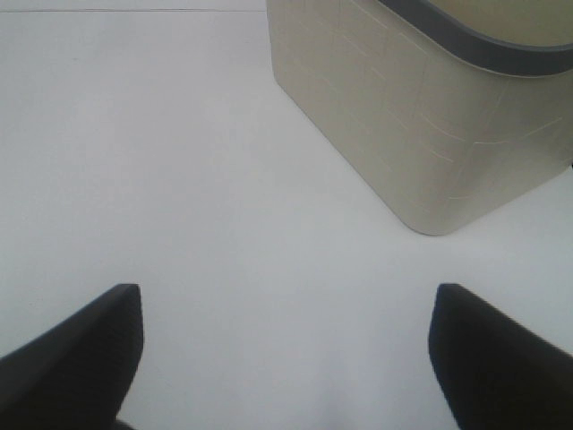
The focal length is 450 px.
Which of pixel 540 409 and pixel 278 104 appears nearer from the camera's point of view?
pixel 540 409

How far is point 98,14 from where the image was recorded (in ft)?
2.17

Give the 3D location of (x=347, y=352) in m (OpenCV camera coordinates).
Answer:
(0.048, 0.119, 0.350)

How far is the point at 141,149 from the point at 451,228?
1.076 ft

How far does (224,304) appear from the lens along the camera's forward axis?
0.38 meters

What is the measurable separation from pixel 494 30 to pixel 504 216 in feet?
0.64

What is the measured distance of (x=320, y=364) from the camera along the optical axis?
345 mm

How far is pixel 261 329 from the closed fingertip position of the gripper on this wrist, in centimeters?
25.3

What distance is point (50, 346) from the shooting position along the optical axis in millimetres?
84

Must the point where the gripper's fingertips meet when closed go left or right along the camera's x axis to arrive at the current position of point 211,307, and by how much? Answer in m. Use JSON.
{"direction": "left", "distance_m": 0.063}

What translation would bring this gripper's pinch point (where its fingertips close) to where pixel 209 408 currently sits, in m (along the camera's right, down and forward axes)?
(-0.055, 0.119, 0.205)

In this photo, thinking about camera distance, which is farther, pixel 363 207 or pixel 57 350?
pixel 363 207

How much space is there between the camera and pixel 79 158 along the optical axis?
48.1 centimetres

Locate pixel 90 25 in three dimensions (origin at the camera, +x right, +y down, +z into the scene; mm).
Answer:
(-279, -248, 643)

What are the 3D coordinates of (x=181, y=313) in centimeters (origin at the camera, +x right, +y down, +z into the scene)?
(-8.7, 9.4, 37.0)

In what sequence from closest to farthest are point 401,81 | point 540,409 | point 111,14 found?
point 540,409, point 401,81, point 111,14

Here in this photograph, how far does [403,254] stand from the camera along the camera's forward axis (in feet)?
1.33

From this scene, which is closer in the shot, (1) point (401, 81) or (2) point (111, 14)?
(1) point (401, 81)

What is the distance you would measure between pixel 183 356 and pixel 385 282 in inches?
6.98

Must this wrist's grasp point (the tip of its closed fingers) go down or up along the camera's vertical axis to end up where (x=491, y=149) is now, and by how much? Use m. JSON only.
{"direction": "up", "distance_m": 0.067}

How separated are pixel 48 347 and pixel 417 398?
0.31m

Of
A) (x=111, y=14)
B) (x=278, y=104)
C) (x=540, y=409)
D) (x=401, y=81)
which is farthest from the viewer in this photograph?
(x=111, y=14)

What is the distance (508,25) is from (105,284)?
1.497ft

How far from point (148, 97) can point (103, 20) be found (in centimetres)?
19.8

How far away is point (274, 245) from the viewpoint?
0.41m

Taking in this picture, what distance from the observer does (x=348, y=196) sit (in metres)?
0.45

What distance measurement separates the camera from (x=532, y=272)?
39.4cm
